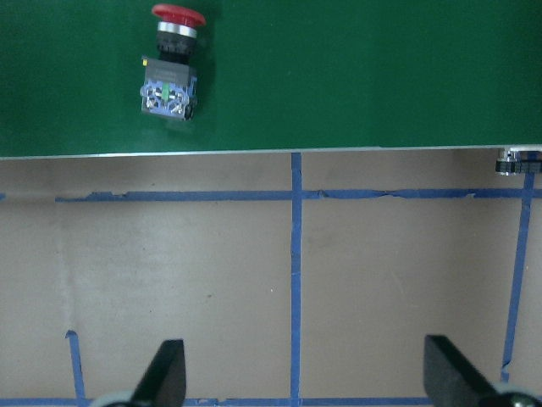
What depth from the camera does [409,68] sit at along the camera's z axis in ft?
1.034

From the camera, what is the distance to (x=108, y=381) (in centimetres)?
44.7

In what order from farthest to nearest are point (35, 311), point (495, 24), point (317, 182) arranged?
point (35, 311), point (317, 182), point (495, 24)

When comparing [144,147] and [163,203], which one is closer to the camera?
[144,147]

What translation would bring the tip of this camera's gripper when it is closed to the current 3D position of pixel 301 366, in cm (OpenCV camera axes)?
(2.1, 12.6, 28.3)

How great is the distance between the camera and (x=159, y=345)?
437mm

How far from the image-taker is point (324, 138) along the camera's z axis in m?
0.323

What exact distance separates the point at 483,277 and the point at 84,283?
1.411ft

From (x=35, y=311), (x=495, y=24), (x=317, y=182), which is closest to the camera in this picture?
(x=495, y=24)

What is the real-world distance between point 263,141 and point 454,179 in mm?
210

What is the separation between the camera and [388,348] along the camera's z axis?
0.439 meters

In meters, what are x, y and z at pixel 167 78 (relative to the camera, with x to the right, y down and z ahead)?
(-0.081, -0.096, 0.303)

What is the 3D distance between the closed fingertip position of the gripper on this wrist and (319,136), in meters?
0.199

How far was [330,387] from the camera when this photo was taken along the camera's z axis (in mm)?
448

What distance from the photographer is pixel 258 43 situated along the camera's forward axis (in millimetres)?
313

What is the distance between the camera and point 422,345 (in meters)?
0.438

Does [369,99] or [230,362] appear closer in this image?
[369,99]

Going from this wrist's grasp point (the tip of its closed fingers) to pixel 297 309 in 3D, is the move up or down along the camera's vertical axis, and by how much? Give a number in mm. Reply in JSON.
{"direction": "down", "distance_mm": 57}

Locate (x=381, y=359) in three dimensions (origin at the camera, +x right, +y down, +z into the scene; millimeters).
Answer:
(122, 174, 442)

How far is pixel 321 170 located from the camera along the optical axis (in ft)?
1.315

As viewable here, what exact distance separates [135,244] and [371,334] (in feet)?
0.900

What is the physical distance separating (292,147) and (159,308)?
23.7 cm

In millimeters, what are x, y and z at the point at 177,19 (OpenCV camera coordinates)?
(-71, -137, 293)

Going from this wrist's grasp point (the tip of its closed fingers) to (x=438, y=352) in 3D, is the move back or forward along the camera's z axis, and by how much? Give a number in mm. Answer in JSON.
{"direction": "back", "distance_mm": 28}

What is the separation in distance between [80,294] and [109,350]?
0.236 ft

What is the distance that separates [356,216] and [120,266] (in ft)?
0.839
